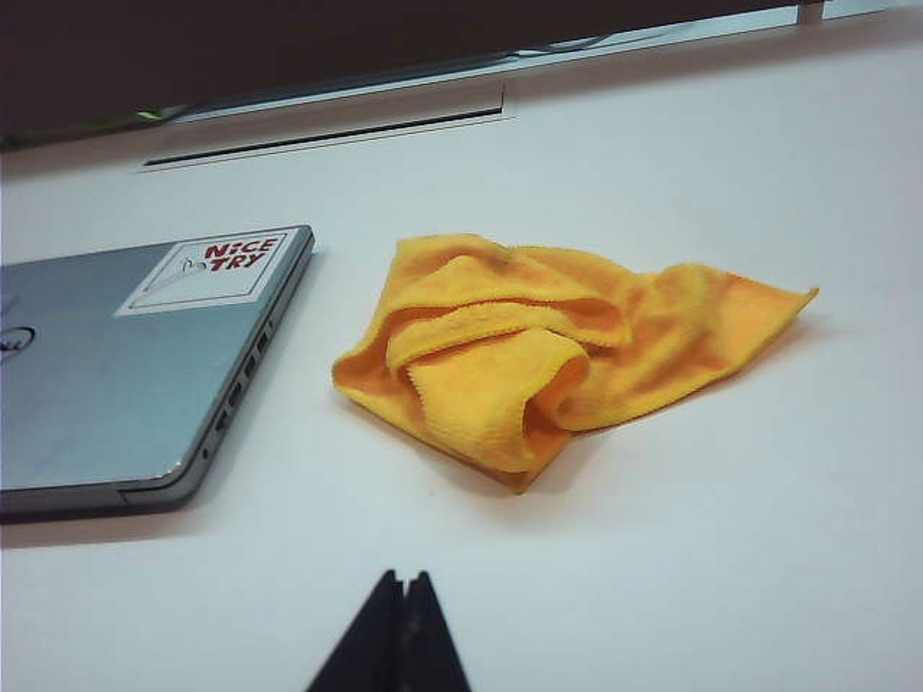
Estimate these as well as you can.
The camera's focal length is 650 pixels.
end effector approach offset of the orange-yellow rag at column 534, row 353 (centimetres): 17
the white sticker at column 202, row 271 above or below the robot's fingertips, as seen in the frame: above
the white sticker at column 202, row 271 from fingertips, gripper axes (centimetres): left 17, down 10, forward 32
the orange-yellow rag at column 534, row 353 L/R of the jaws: right
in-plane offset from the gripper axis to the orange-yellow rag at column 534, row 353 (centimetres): right 3, down 6
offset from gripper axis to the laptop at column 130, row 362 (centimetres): left 17, down 11
